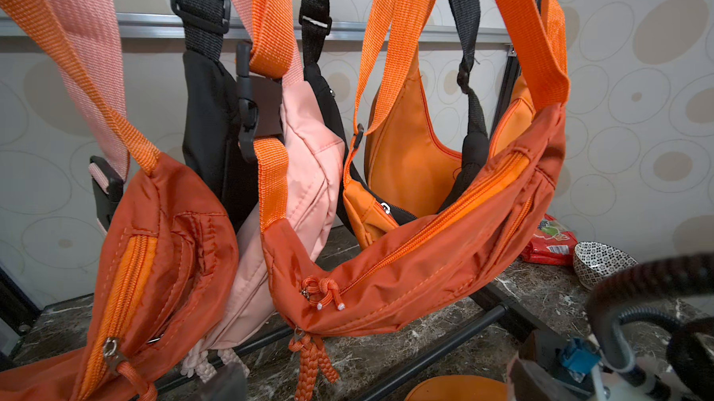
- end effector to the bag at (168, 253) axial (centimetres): 9
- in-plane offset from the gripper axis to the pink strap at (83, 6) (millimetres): left by 168, up by 124
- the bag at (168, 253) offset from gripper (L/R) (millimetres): left by 146
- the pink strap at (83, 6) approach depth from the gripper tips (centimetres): 13
